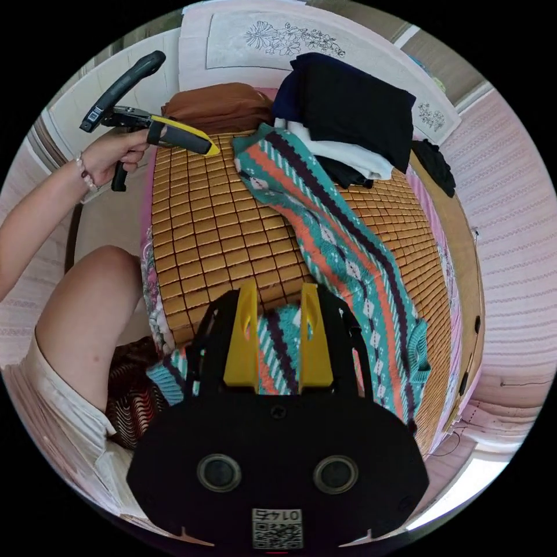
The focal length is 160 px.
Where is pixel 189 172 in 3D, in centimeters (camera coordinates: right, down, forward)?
(-19.6, -24.0, 27.2)

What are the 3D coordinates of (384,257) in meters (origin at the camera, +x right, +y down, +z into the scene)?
(0.236, -0.058, 0.319)

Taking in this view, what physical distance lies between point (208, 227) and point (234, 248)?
0.212 feet

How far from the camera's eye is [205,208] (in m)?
0.271

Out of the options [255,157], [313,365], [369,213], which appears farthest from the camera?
[369,213]

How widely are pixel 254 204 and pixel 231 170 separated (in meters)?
0.106

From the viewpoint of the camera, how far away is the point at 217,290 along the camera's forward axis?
255 mm

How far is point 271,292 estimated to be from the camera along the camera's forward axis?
0.277 m

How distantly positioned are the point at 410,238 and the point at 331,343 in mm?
564

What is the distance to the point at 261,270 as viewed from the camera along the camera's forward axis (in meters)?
0.278

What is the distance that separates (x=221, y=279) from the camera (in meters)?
0.259

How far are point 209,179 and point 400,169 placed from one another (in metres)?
0.464

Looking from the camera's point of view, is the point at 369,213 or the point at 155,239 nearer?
the point at 155,239

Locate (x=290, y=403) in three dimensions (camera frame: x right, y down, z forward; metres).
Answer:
(0.004, 0.041, 0.046)

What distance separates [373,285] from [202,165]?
45.4cm

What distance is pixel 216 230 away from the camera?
270 mm

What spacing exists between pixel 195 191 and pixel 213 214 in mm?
73

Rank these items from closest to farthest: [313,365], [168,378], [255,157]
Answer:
[313,365] → [168,378] → [255,157]

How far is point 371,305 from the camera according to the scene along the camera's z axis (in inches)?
11.94

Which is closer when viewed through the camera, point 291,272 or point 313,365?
point 313,365

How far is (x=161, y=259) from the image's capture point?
23.8 cm

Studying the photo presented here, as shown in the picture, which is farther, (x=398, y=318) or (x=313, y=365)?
(x=398, y=318)

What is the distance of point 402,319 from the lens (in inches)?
13.08
